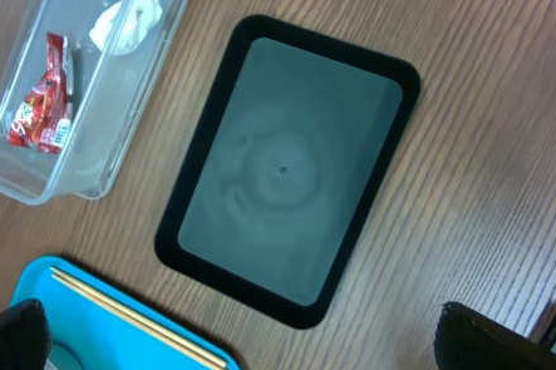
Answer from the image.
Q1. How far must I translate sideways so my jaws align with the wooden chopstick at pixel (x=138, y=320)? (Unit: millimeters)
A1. I'd say 118mm to the left.

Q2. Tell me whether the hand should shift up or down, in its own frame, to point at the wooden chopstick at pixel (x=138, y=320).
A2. You'd move down.

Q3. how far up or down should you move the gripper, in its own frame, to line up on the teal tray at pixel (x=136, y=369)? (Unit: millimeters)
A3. Move 331mm down.

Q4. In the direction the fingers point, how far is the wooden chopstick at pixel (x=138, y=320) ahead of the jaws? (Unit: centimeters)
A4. 28.0cm or so.

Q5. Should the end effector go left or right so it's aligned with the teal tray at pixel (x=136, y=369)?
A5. Left, I think.

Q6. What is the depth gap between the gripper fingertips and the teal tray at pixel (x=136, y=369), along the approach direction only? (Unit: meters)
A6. The teal tray at pixel (x=136, y=369): 0.261m.

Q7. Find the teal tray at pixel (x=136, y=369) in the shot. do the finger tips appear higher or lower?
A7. In the shot, the finger tips appear higher than the teal tray at pixel (x=136, y=369).

